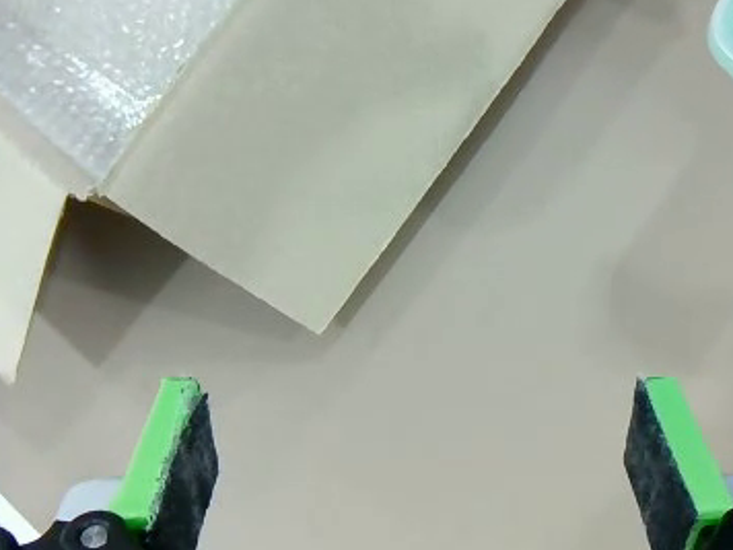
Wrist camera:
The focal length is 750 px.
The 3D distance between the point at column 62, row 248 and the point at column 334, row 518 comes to 0.215 metres.
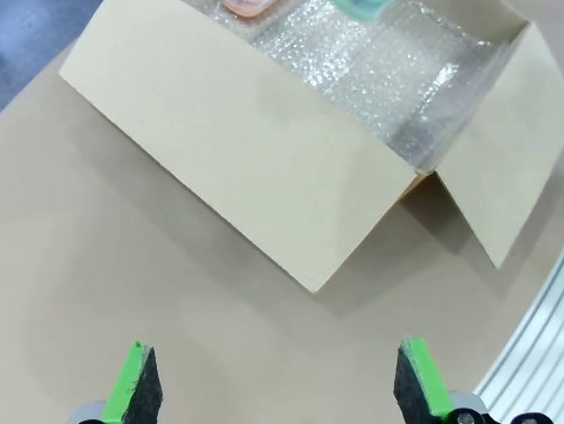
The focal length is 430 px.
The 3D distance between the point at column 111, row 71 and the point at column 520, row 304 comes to 0.483 metres.
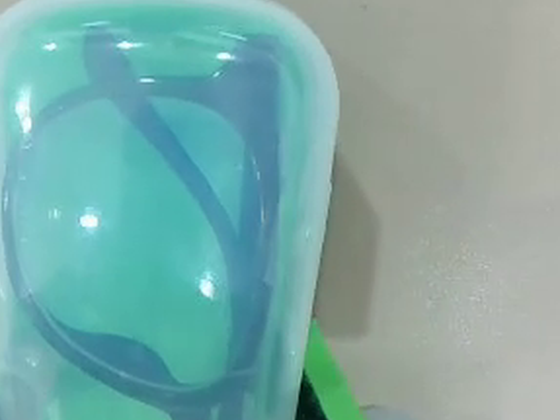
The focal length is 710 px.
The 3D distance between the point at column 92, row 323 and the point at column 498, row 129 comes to 0.089 metres.
